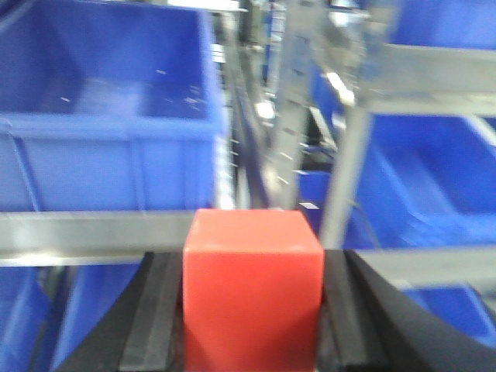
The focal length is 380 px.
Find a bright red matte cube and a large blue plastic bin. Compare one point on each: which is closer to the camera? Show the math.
Bright red matte cube: at (253, 263), depth: about 9.0 cm
Large blue plastic bin: at (140, 66), depth: about 86.0 cm
Depths: 9.0 < 86.0
Answer: bright red matte cube
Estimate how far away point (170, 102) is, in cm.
84.4
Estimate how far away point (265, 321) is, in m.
0.095
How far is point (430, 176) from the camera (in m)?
1.038
